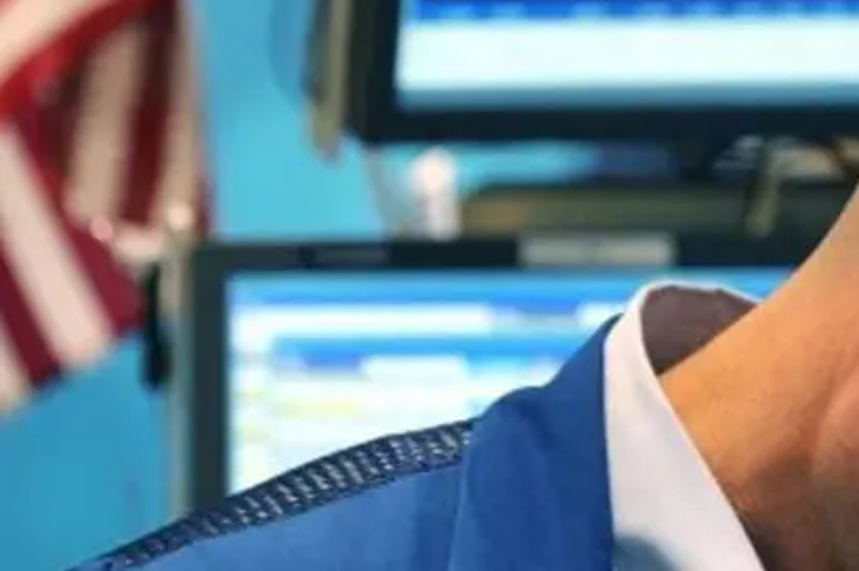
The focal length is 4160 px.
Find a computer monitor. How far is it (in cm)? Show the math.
Position in the image: (404, 334)
Edge pixels: (185, 389), (803, 250)
Size in the image = √((803 − 185)² + (389 − 250)²) = 633 px
Physical size ≈ 27.0 cm
Depth = focal length × physical size ÷ size in the image = 4160 × 27.0 ÷ 633 = 177.4 cm
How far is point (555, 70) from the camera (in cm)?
186.8
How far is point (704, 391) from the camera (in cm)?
144.6
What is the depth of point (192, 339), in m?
1.765
